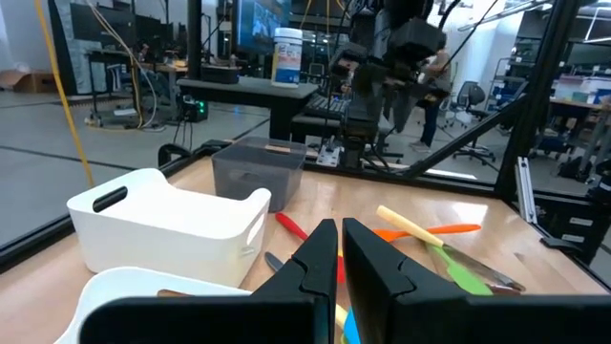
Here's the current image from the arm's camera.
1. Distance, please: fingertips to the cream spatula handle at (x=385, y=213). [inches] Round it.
Approx. 16 inches
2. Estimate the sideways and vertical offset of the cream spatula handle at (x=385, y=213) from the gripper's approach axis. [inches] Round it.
Right: 4 inches / down: 7 inches
